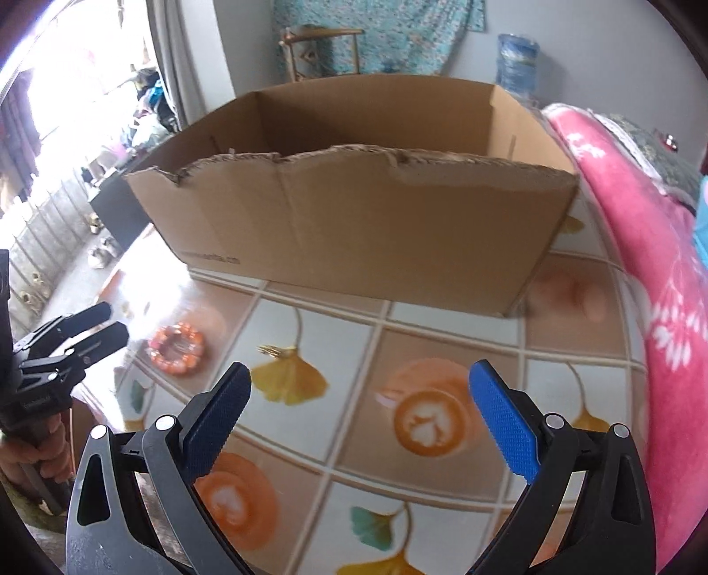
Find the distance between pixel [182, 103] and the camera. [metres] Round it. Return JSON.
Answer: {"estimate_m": 1.01}
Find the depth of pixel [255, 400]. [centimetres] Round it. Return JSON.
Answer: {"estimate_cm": 15}
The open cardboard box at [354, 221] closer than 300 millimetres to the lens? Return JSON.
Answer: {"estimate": true}
